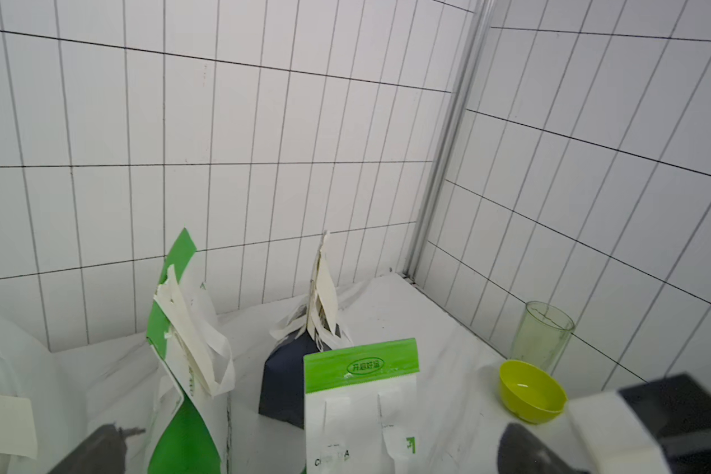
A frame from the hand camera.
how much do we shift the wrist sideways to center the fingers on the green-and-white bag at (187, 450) 124 millimeters to the left
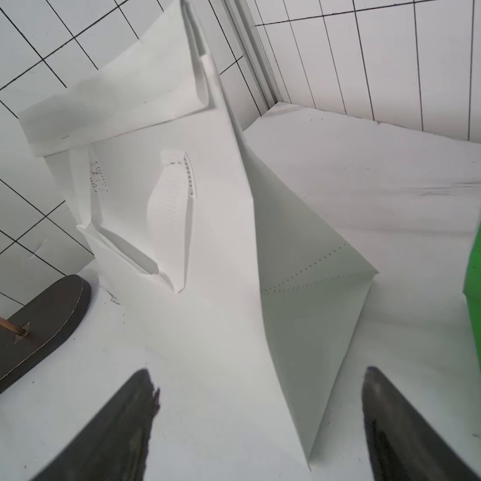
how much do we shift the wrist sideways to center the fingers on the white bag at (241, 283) 8 millimeters to the left
